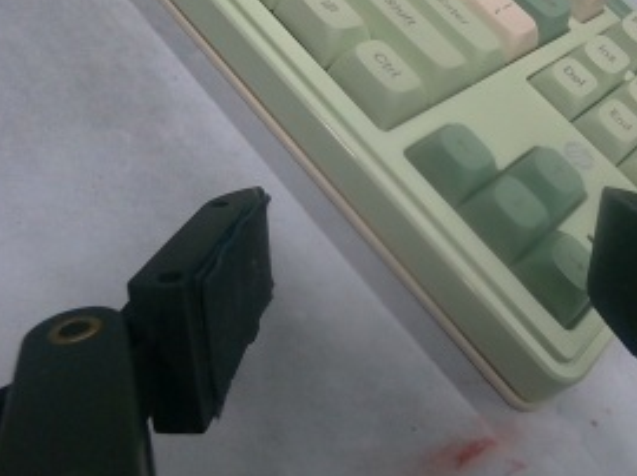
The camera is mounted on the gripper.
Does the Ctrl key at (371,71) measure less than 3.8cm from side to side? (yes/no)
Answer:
yes
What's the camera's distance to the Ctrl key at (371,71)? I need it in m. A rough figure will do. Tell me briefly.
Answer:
The Ctrl key at (371,71) lies at roughly 0.13m from the camera.
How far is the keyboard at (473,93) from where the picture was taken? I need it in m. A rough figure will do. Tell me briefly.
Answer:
Relative to the camera, the keyboard at (473,93) sits at a depth of 0.15m.
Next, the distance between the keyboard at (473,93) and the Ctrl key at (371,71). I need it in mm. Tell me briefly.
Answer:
Measured in 3D, the distance from the keyboard at (473,93) to the Ctrl key at (371,71) is 34mm.
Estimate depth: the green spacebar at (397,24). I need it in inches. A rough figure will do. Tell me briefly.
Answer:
In camera coordinates, the green spacebar at (397,24) has a depth of 5in.
